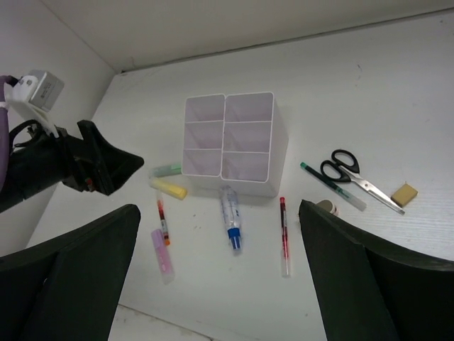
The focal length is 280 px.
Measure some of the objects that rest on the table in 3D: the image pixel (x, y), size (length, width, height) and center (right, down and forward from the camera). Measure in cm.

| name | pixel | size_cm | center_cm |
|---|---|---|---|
| blue glue bottle | [229, 204] | [13.0, 3.1, 3.1] | [1.3, 9.3, 54.0] |
| purple highlighter | [164, 264] | [11.2, 2.9, 1.6] | [-13.5, 17.4, 57.8] |
| white compartment organizer | [239, 141] | [20.0, 15.8, 12.4] | [1.0, -4.5, 56.2] |

